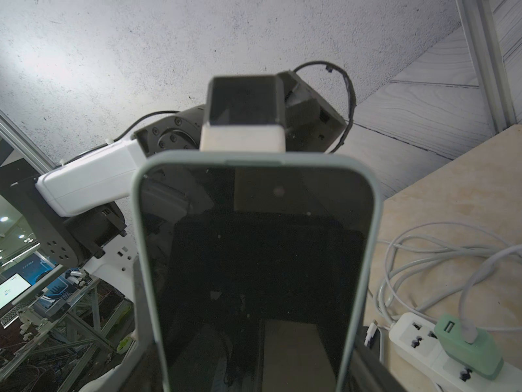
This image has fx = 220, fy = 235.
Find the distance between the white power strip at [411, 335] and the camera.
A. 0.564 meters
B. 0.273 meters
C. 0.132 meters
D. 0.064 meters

B

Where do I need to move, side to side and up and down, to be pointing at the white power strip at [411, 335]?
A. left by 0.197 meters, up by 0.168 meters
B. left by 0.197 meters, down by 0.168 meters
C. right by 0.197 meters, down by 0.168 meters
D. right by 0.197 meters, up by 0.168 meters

C

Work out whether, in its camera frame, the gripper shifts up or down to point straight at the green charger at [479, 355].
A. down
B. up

A

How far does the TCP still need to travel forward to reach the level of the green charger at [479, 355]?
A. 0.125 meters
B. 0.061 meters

B

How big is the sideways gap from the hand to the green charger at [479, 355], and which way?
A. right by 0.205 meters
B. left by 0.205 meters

A

